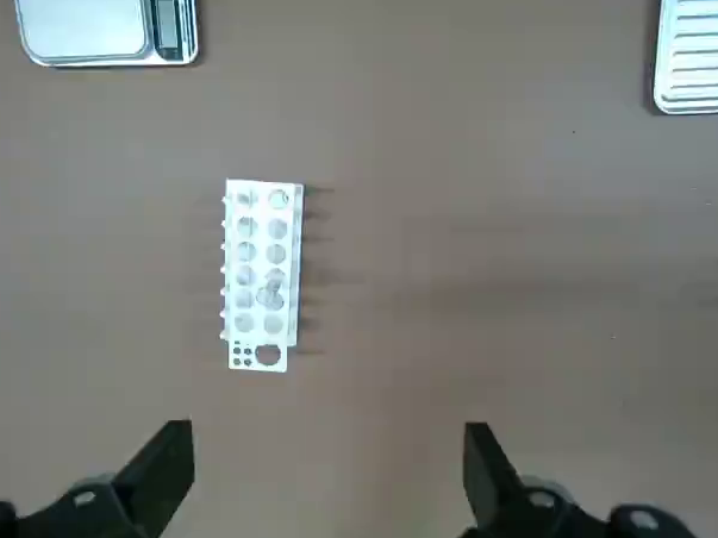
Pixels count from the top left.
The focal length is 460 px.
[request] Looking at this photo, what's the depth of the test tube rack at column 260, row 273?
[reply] approximately 535 millimetres
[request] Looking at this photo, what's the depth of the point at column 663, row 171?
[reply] approximately 609 millimetres
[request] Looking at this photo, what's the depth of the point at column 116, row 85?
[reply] approximately 583 millimetres
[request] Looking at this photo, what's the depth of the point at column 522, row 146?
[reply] approximately 602 millimetres
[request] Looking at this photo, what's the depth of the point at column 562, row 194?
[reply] approximately 613 millimetres
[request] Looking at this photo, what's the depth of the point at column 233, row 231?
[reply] approximately 537 millimetres
